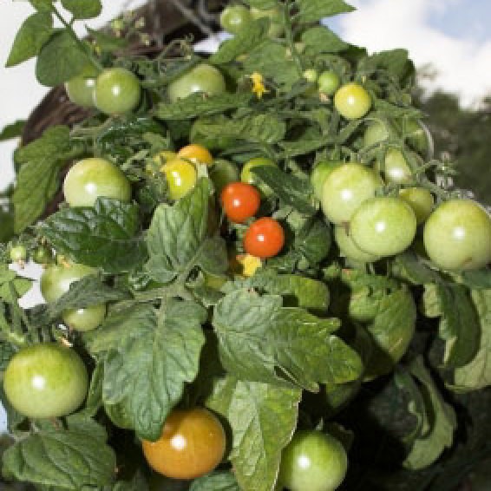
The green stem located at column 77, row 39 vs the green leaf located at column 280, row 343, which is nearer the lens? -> the green leaf
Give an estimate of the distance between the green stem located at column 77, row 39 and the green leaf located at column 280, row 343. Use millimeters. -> Close to 244 mm.
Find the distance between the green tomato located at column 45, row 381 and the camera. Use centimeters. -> It's roughly 46.8 cm from the lens.
